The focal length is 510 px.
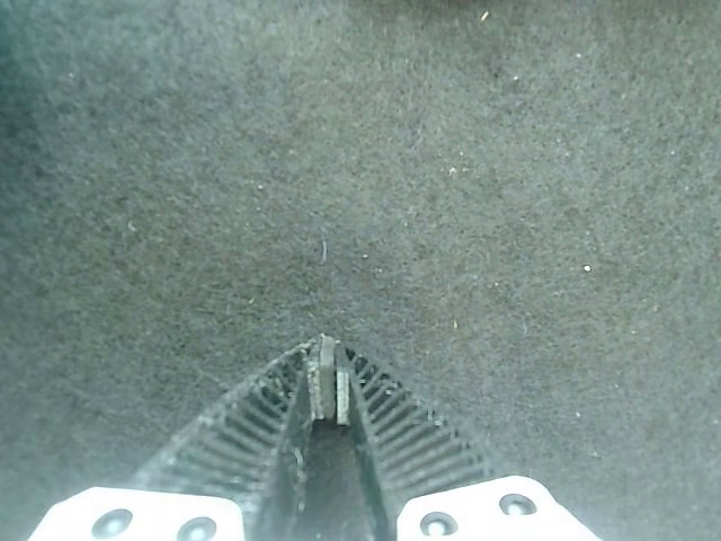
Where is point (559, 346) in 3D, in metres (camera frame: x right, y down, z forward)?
(0.047, 0.019, 0.128)

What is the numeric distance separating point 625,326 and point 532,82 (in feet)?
0.21

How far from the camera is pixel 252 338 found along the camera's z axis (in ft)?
0.41

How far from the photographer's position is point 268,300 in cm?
12.6

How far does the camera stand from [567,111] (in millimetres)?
122

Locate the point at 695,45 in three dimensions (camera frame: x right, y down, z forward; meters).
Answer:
(0.077, -0.054, 0.121)

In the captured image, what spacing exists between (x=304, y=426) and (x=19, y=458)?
0.07 m

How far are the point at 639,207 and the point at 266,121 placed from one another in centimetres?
9.2

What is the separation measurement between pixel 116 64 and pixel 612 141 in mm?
116

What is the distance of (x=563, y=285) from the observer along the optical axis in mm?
127

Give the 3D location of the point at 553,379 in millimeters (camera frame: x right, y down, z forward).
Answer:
(46, 27, 129)

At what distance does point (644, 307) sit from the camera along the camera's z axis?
0.433 ft

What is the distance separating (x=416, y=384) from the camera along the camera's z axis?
5.15 inches

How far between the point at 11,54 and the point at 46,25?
10 millimetres

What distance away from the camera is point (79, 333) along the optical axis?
0.402 feet

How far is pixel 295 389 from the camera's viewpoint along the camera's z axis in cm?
11.2

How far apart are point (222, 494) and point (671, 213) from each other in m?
0.12

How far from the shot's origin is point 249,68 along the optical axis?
0.12 metres
